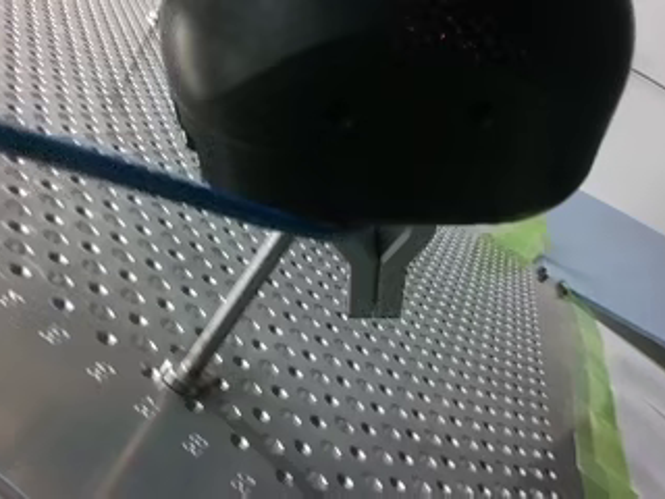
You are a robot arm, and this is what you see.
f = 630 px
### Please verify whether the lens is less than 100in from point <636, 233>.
Yes.

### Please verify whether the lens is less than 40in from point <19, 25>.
Yes.

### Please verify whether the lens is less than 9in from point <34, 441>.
Yes.

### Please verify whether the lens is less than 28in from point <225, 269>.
Yes.

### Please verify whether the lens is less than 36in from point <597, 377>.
Yes.

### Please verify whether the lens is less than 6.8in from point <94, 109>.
No.

